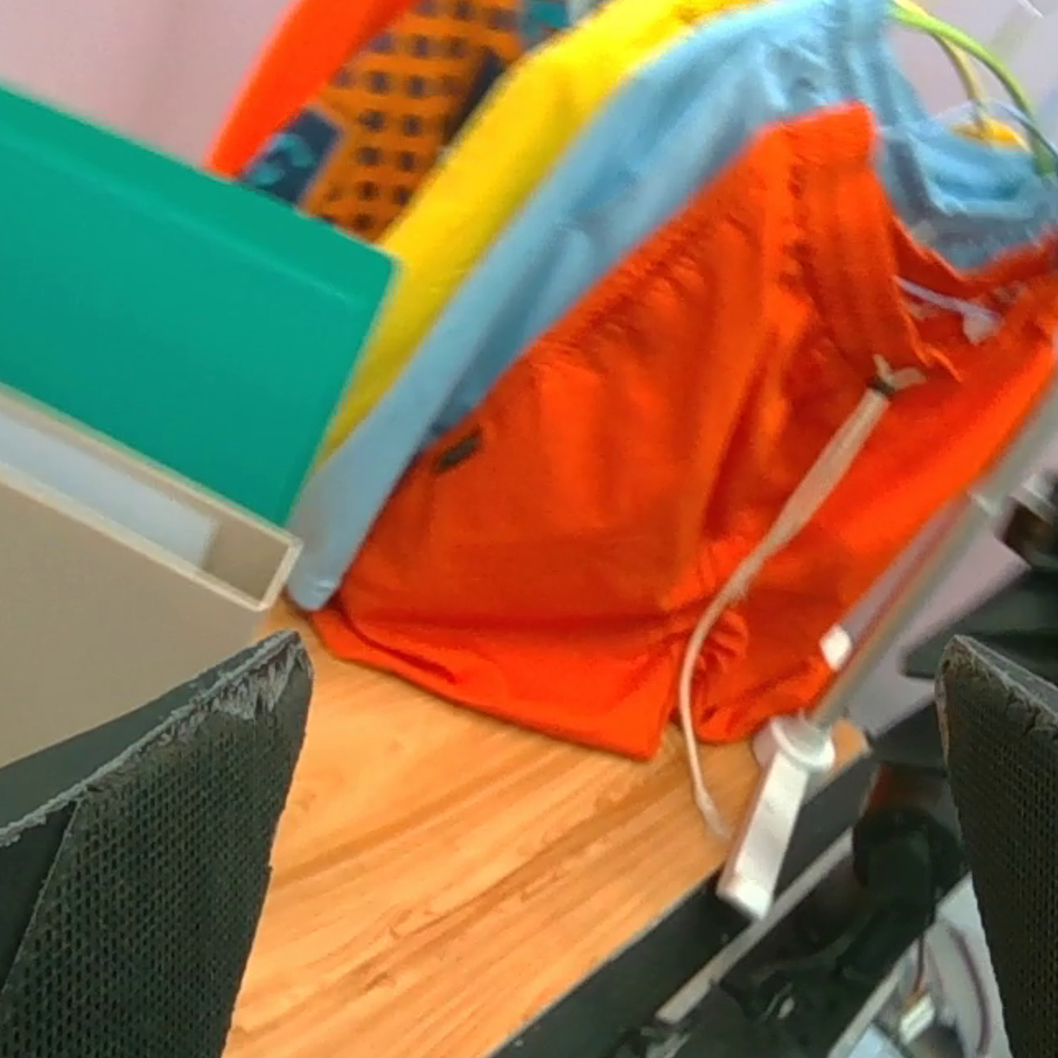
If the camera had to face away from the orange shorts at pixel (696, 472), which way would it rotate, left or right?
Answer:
Left
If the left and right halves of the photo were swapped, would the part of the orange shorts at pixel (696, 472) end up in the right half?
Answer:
No
